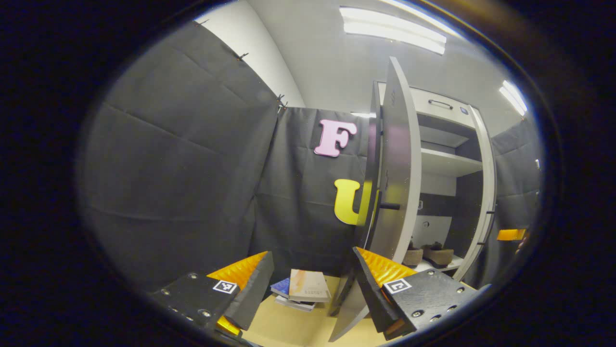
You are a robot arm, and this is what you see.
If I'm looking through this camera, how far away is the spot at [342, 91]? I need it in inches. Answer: 78.7 inches
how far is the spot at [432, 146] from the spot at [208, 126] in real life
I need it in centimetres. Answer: 109.8 centimetres
